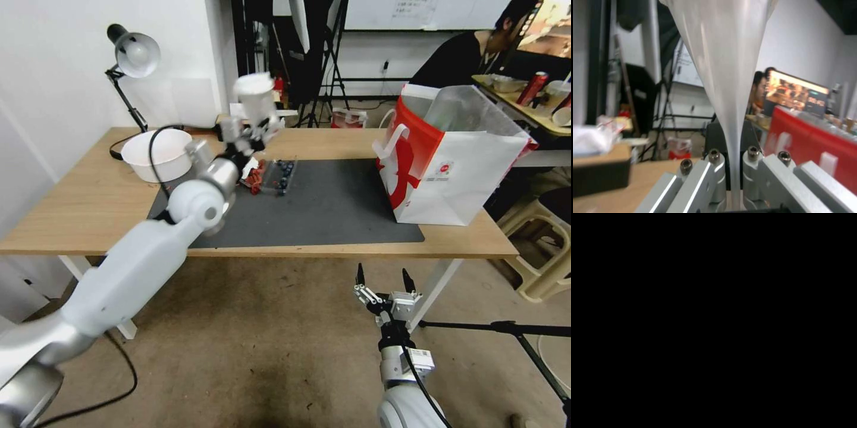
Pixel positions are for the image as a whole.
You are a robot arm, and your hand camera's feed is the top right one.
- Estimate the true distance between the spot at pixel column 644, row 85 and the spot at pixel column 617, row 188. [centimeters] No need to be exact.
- 202 centimeters.
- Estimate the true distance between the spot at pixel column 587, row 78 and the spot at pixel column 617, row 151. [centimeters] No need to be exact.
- 26 centimeters.
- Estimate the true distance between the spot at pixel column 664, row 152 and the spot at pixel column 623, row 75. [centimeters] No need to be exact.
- 101 centimeters.
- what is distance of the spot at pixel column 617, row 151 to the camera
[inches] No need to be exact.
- 18 inches.
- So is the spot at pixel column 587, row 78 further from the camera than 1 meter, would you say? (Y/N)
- N.
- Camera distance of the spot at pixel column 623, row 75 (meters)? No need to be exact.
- 2.04 meters.
